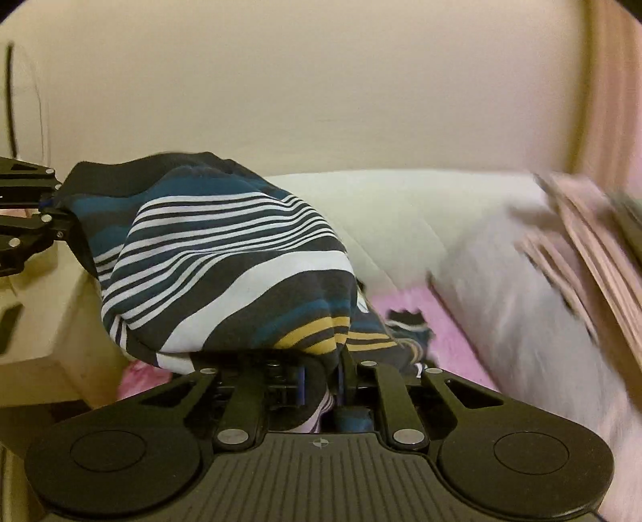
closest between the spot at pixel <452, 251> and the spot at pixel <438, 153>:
the spot at pixel <452, 251>
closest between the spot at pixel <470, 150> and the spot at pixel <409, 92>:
the spot at pixel <409, 92>
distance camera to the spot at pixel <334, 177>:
22.5 inches
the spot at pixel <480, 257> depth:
21.2 inches
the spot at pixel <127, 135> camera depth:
19.0 inches
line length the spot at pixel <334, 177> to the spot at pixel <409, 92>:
13.0 inches
